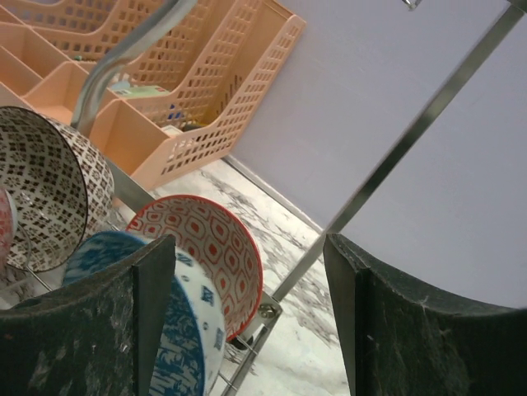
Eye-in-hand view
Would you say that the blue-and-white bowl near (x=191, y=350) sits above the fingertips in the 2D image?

No

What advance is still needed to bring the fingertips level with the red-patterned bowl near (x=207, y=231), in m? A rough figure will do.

Roughly 0.08 m

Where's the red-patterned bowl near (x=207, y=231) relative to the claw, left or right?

Left

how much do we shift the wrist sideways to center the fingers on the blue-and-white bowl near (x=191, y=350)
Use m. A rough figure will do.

Left 0.03 m

